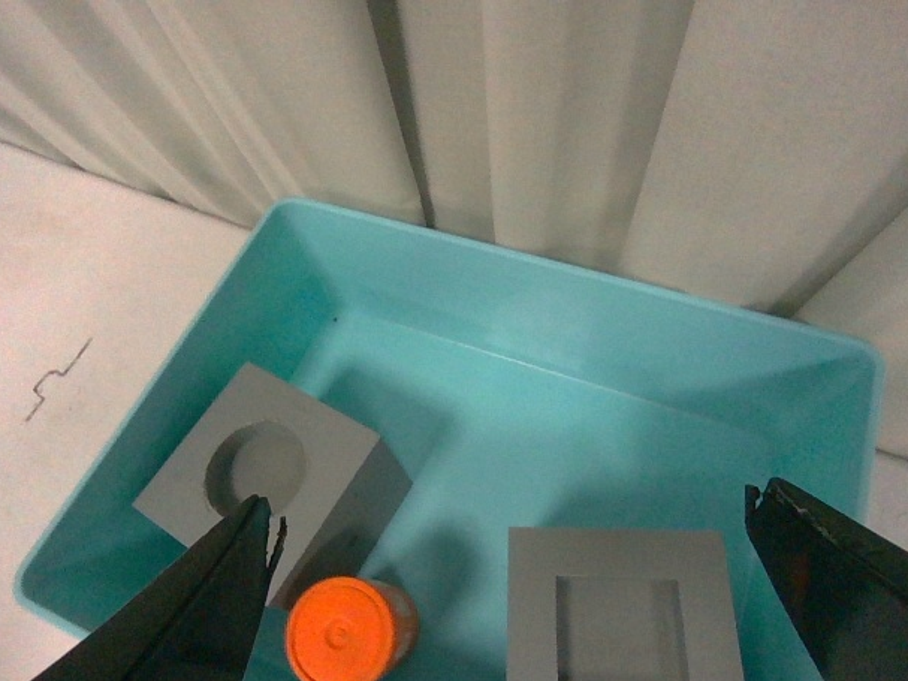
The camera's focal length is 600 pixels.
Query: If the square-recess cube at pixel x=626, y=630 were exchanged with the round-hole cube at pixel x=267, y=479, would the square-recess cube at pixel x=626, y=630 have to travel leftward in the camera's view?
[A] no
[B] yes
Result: B
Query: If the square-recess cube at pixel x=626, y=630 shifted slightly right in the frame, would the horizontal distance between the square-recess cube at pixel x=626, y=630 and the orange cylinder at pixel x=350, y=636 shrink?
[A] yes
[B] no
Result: B
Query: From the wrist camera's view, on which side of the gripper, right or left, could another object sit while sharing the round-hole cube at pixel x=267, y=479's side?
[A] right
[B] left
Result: B
